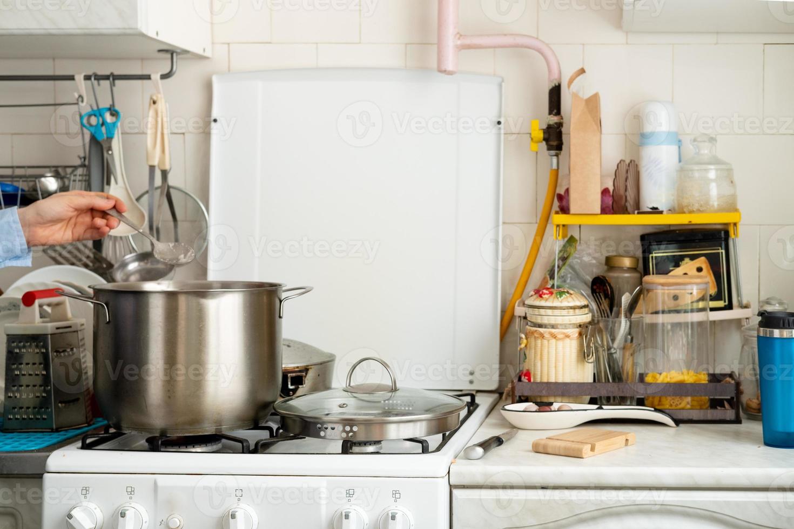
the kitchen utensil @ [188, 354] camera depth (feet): 5.3
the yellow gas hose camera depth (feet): 6.7
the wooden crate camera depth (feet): 5.8
